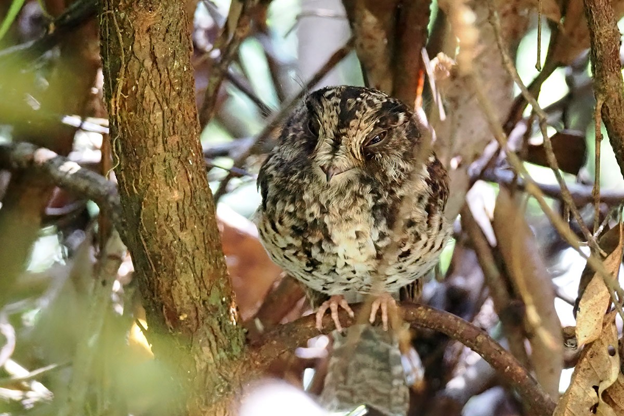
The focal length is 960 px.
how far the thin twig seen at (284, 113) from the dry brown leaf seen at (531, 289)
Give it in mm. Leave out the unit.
193

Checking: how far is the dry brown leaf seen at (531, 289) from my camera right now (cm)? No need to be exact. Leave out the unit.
61

